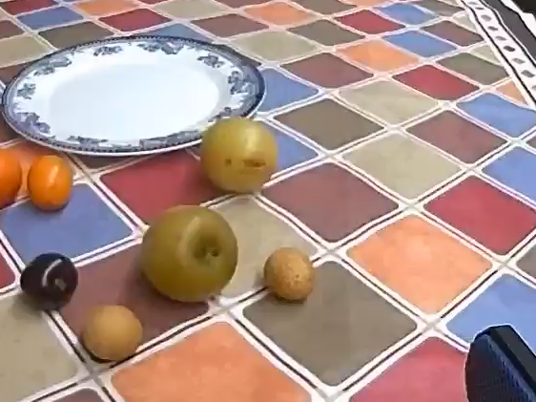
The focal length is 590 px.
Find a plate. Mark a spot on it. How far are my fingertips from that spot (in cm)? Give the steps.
Where the fingertips would meet: at (229, 317), depth: about 12.9 cm
Plate: at (133, 94), depth: about 49.3 cm
Ahead = object depth - fingertip depth = 49.3 - 12.9 = 36.4 cm
Right of the fingertips: about -7.9 cm
Down from the fingertips: about -8.8 cm
Total distance = sqrt(ahead^2 + right^2 + down^2) = sqrt(36.4^2 + (-7.9)^2 + (-8.8)^2) = 38.3 cm
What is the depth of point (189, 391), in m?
0.250
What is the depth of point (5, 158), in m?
0.353
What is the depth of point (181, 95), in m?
0.492
